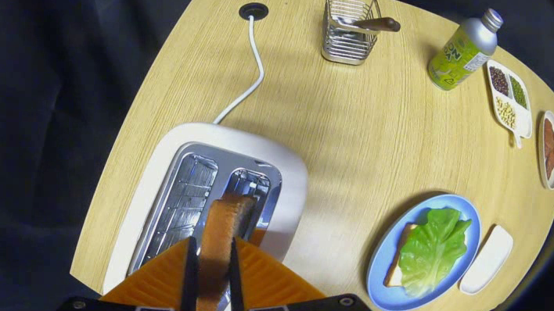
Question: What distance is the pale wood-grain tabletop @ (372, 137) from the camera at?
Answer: 0.363 metres

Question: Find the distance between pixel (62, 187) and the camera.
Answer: 0.506 metres

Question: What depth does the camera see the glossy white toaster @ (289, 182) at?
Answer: 0.187 metres

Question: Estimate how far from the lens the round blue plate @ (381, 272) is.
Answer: 0.308 metres

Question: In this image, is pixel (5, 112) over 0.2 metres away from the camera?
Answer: Yes

